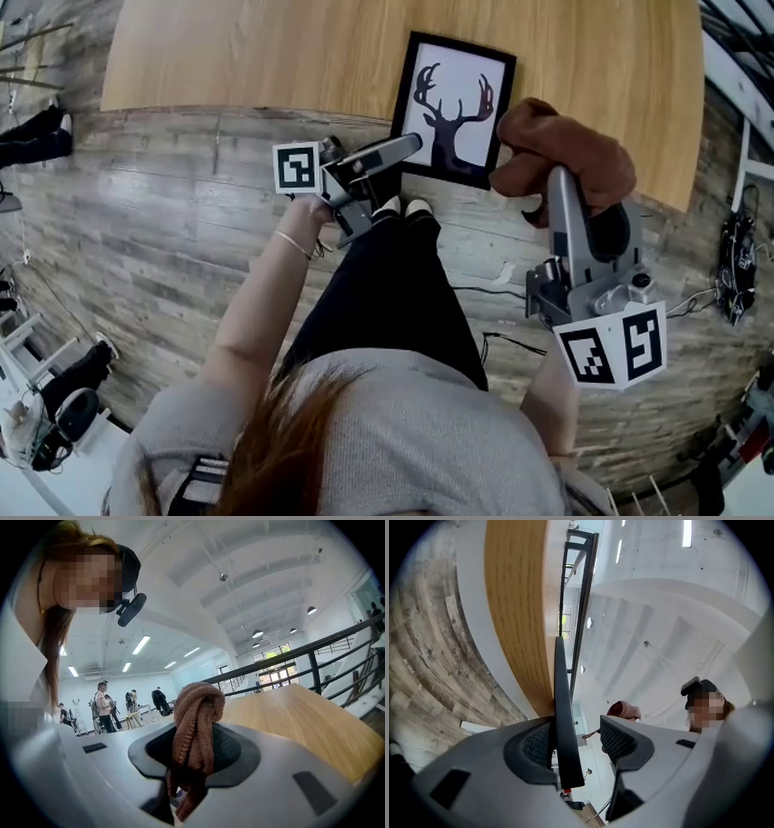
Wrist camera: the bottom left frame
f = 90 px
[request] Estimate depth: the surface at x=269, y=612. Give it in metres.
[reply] Estimated at 3.77 meters.
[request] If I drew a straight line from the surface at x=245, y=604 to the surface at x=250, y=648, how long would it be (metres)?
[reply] The distance is about 4.23 meters.
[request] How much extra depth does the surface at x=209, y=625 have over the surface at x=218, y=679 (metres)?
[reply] I'd say 2.31 meters.
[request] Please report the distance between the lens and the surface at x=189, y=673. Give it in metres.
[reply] Around 7.16 meters.
